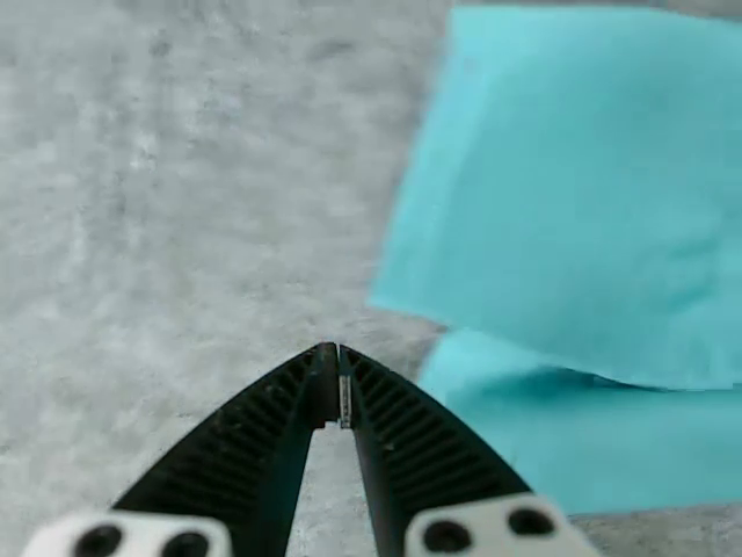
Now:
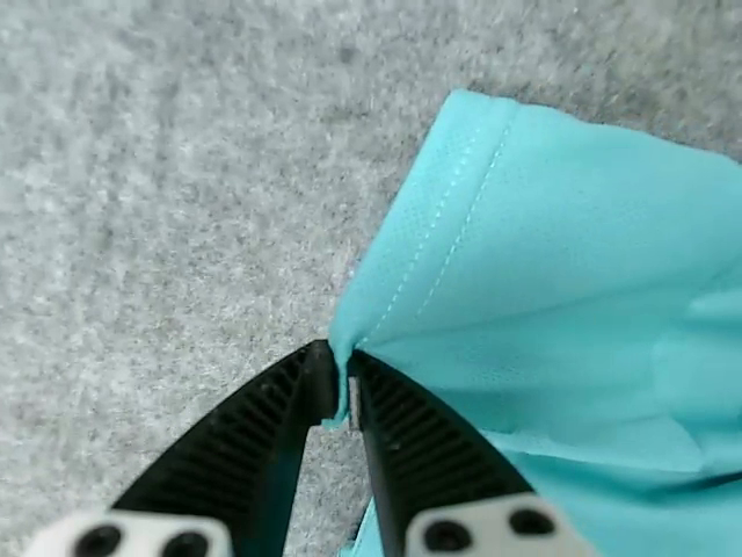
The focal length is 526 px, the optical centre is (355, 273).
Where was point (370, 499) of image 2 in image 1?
hidden
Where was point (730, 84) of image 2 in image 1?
out of view
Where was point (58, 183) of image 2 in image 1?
[69, 154]
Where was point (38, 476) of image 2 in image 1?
[81, 452]
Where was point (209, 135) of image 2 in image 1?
[202, 86]
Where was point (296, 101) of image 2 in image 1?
[279, 41]
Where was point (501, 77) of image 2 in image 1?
out of view
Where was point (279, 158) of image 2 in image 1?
[273, 102]
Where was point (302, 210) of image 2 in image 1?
[300, 153]
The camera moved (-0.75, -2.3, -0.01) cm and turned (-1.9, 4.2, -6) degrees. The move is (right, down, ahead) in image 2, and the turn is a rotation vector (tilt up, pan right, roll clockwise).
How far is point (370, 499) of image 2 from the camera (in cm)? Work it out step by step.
Same point in image 1: hidden, so can't triangulate
Depth by eye ≈ 18.0 cm
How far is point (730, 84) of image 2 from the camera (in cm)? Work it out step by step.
Same point in image 1: out of view, so can't triangulate
Depth by eye ≈ 13.2 cm
